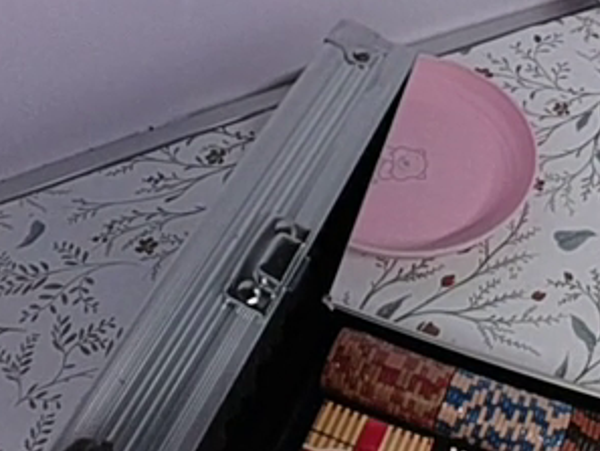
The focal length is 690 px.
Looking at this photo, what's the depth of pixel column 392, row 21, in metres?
Around 0.588 m.
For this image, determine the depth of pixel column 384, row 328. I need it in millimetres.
Around 398 mm.
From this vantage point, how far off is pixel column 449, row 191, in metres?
Around 0.489 m.
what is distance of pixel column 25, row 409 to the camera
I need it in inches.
Around 16.1 in.
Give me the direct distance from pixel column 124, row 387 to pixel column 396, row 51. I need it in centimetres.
Around 14.5 cm.
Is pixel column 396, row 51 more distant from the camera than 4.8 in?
Yes.
